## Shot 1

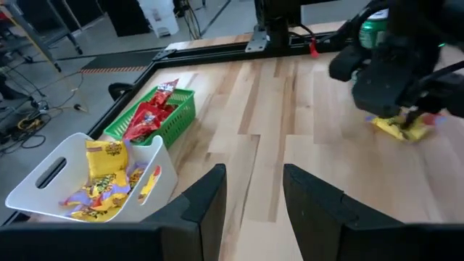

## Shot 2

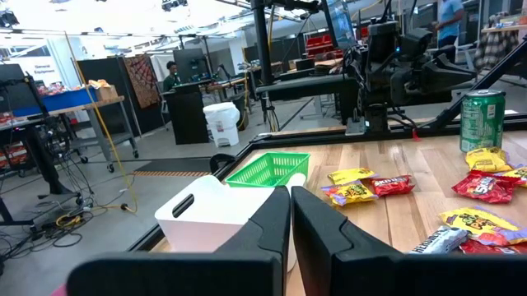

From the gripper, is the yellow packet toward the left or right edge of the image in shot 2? right
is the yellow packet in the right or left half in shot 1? left
